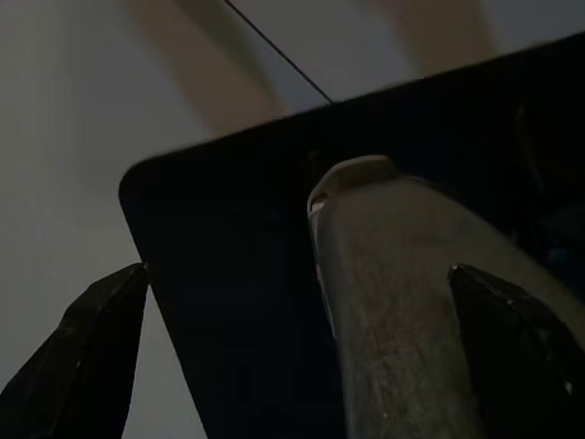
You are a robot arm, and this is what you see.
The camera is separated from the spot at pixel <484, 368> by 10 centimeters.
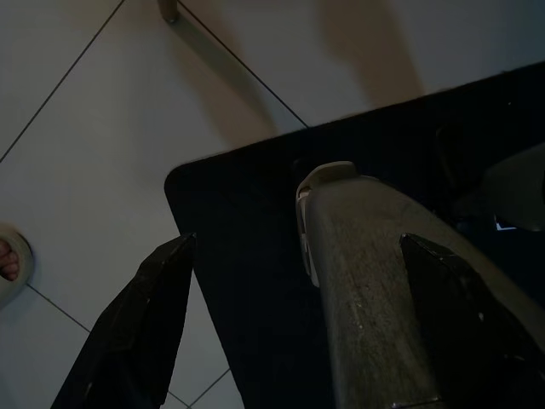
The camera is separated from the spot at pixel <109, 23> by 55 centimeters.
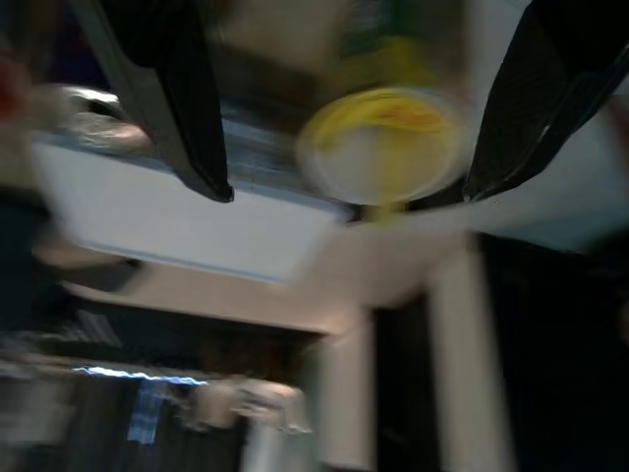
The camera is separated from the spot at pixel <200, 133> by 8 centimeters.
